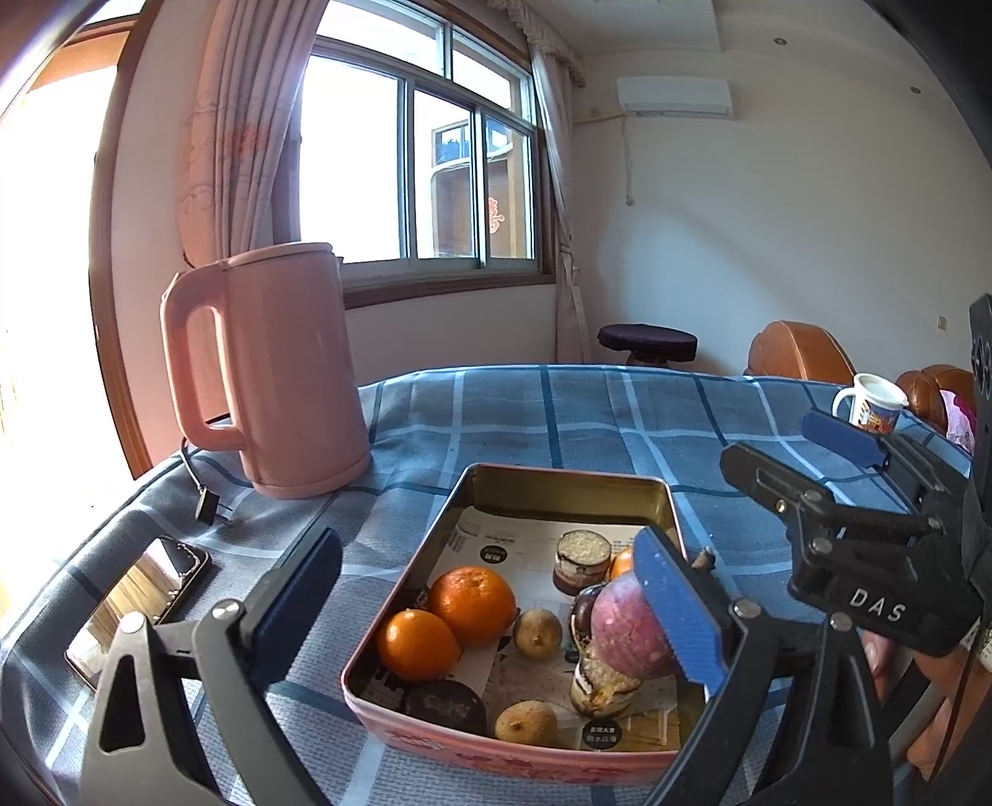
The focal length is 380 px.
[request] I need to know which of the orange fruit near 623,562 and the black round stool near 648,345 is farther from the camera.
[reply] The black round stool
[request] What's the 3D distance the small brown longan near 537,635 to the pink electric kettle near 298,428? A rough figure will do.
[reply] About 0.26 meters
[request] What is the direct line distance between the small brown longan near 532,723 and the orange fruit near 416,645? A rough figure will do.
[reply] About 0.06 meters
